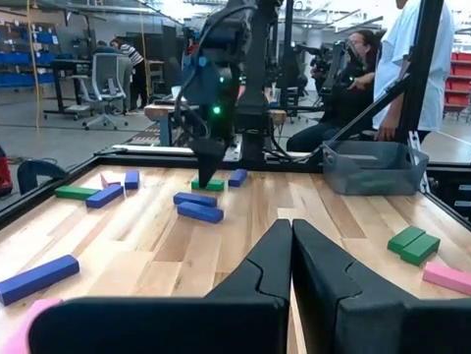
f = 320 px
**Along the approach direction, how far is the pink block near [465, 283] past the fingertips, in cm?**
Approximately 21.3 cm.

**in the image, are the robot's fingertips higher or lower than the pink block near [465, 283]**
The robot's fingertips are higher in the image.

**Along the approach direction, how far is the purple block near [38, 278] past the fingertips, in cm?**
Approximately 18.8 cm.

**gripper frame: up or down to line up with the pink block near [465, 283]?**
To aim directly at the pink block near [465, 283], the end effector must shift, in its own frame, down.

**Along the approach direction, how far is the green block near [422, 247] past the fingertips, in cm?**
Approximately 29.0 cm.

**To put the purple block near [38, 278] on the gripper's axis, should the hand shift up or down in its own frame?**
In the end effector's frame, pointing straight at the purple block near [38, 278] requires the gripper to move down.

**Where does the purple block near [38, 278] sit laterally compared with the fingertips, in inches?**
10.1 in left to line up with the purple block near [38, 278].

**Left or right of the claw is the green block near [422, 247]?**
For the green block near [422, 247], it's right.

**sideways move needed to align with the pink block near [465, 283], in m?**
Close to 0.227 m right.

